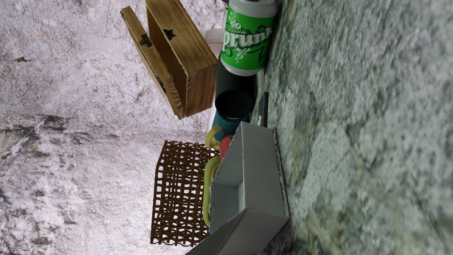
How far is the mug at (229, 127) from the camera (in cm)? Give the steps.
Edge pixels: (206, 145), (248, 114)
Physical size across the view: about 12.7 cm
Size in pixels = sqrt((248 - 206)^2 + (145 - 114)^2) = 52 px
Focal length: about 320 px
Distance from the camera = focal length * physical size / size in pixels = 320 * 12.7 / 52 = 78.2 cm
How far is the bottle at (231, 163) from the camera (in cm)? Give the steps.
Edge pixels: (236, 133), (236, 186)
Physical size across the view: about 10.9 cm
Size in pixels = 186 - 133 = 53 px
Distance from the camera = focal length * physical size / size in pixels = 320 * 10.9 / 53 = 65.8 cm
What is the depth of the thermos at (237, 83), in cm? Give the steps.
Edge pixels: (221, 51), (218, 112)
Physical size across the view: about 14.4 cm
Size in pixels = sqrt((221 - 218)^2 + (112 - 51)^2) = 61 px
Distance from the camera = focal length * physical size / size in pixels = 320 * 14.4 / 61 = 75.5 cm
